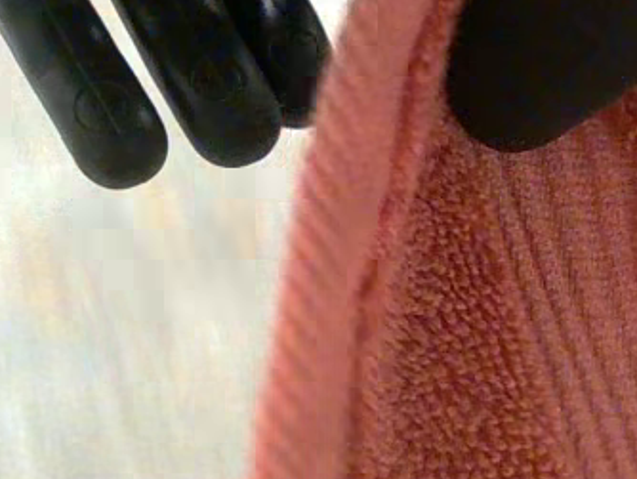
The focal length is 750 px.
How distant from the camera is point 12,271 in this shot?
0.53m

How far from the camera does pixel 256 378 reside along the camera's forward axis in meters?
0.53

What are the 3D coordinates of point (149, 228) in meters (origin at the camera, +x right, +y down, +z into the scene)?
(-0.121, -0.009, 0.540)

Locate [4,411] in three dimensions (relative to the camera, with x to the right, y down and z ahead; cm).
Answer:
(-21.0, 11.4, 51.0)

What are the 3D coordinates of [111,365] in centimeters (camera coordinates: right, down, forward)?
(-14.2, 8.6, 52.2)

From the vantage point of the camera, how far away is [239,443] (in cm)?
52.2

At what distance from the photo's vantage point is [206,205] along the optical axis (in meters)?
0.55

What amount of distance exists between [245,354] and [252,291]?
0.145 ft

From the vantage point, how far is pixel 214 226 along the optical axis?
0.55 m

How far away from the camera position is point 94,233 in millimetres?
536

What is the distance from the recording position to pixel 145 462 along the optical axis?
51.3 cm

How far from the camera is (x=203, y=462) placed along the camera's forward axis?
0.52 metres

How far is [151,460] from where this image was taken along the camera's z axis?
0.51 meters

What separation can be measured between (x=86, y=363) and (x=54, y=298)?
0.166 ft
